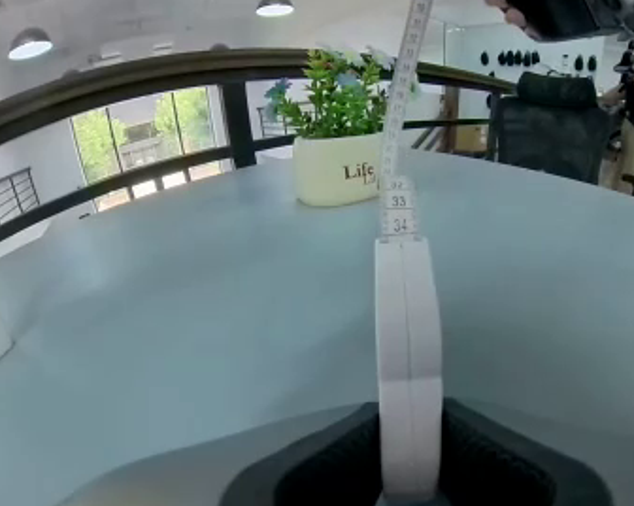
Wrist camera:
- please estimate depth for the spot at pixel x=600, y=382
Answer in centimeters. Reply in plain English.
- The estimated depth of the spot at pixel x=600, y=382 from the camera is 8.2 centimeters.
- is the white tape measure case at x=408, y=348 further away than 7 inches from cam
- no
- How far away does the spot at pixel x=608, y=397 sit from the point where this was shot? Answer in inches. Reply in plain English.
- The spot at pixel x=608, y=397 is at a depth of 2.9 inches.
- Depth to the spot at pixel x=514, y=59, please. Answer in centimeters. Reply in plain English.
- Along the camera's viewing axis, the spot at pixel x=514, y=59 is 347.6 centimeters out.
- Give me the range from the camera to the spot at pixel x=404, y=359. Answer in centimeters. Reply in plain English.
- From the viewpoint of this photo, the spot at pixel x=404, y=359 is 9.0 centimeters away.
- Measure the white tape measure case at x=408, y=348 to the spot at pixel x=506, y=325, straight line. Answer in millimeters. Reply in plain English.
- Measured in 3D, the distance from the white tape measure case at x=408, y=348 to the spot at pixel x=506, y=325 is 84 millimeters.
